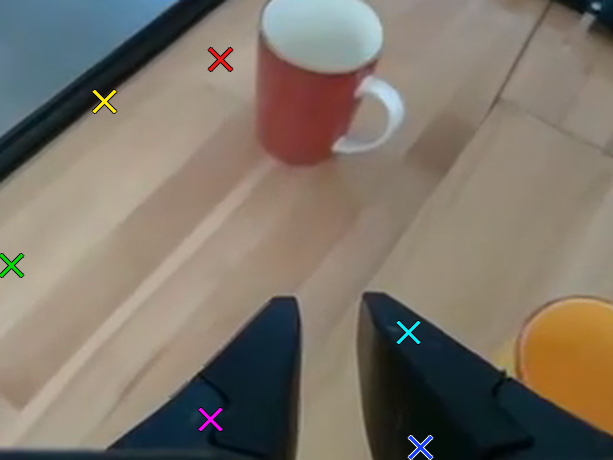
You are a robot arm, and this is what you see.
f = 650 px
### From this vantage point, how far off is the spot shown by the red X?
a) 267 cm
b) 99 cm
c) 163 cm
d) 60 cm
d

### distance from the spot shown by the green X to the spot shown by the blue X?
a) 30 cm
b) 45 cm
b

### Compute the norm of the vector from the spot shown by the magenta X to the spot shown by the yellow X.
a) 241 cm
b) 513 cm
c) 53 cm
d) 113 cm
c

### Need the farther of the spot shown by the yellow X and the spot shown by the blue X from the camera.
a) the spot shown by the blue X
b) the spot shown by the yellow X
b

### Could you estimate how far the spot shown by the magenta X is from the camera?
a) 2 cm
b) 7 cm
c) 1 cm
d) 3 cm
b

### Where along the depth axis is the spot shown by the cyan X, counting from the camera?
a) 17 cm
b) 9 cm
b

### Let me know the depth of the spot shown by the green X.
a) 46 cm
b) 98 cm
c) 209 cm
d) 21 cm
a

